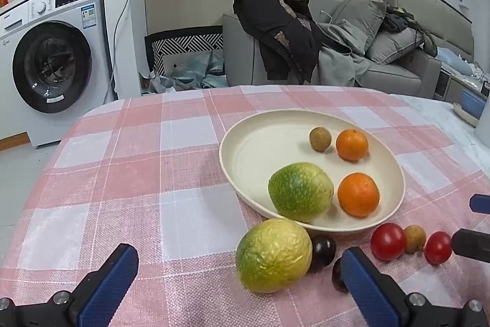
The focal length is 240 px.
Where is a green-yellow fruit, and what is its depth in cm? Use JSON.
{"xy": [274, 253], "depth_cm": 13.1}
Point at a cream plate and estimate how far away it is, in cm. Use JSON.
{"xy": [263, 142], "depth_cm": 27.9}
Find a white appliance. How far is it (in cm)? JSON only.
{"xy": [53, 38], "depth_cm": 75.8}
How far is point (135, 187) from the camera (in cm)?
22.9
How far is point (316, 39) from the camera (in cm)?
89.8
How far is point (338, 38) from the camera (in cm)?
100.2
